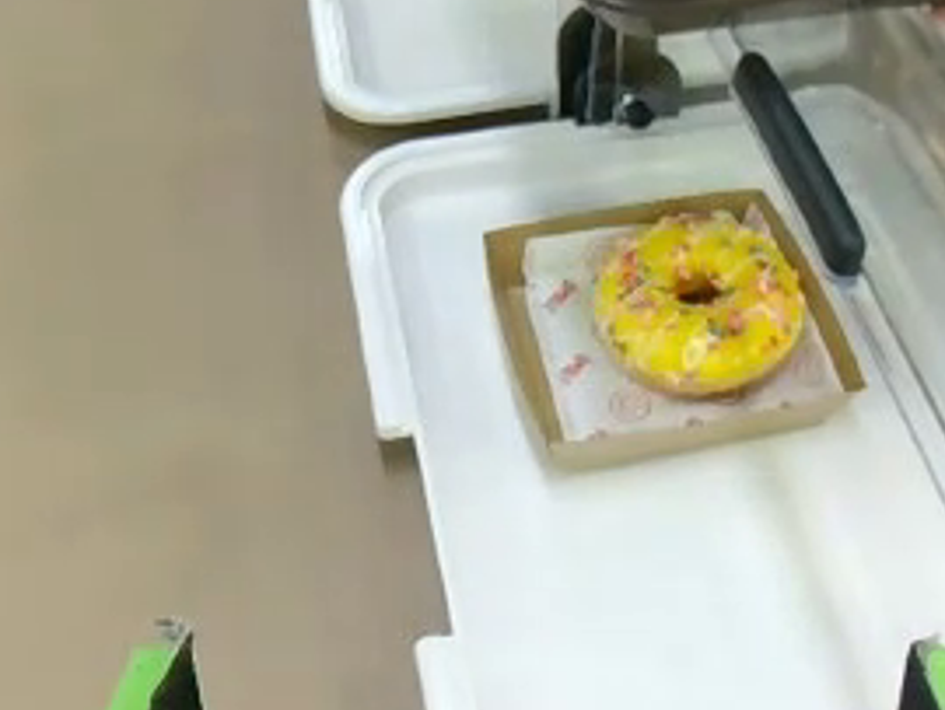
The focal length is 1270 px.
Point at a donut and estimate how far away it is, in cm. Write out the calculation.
Location: (698, 299)
Opposite edges: (596, 306), (803, 306)
Size in the image = 803 − 596 = 207 px
Actual size ≈ 9.3 cm
Depth = focal length × actual size / size in the image = 1270 × 9.3 / 207 = 57.1 cm
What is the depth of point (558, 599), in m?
0.492
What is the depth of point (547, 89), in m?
0.681
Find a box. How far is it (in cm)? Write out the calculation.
Location: (502, 246)
Opposite edges: (508, 357), (827, 293)
Size in the image = √((827 − 508)² + (357 − 293)²) = 325 px
Actual size ≈ 14.9 cm
Depth = focal length × actual size / size in the image = 1270 × 14.9 / 325 = 58.2 cm
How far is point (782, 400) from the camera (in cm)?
55.1
